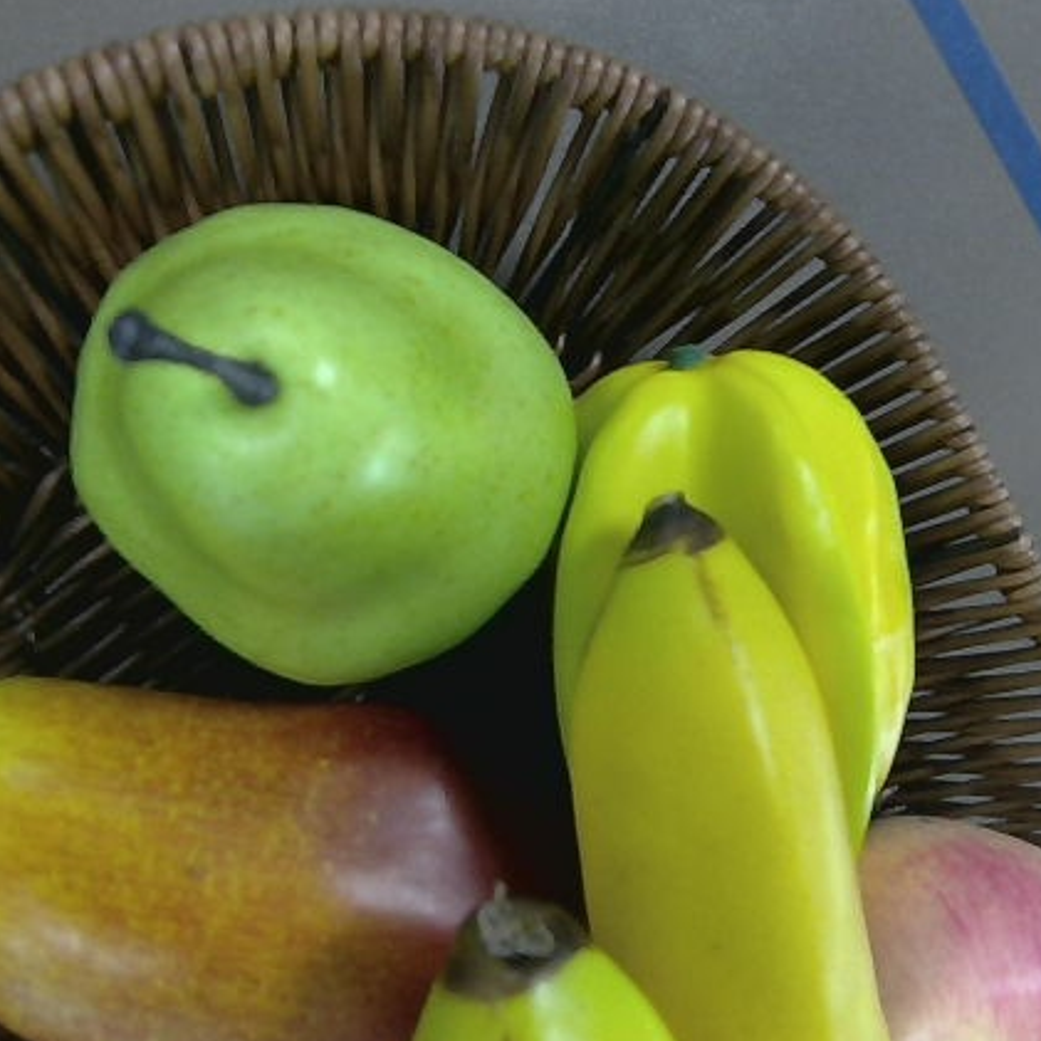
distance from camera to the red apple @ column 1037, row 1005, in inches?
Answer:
approx. 7.4 inches
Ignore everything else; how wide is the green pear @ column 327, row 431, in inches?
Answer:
approx. 2.8 inches
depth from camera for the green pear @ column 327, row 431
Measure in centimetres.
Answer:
approx. 13.1 centimetres
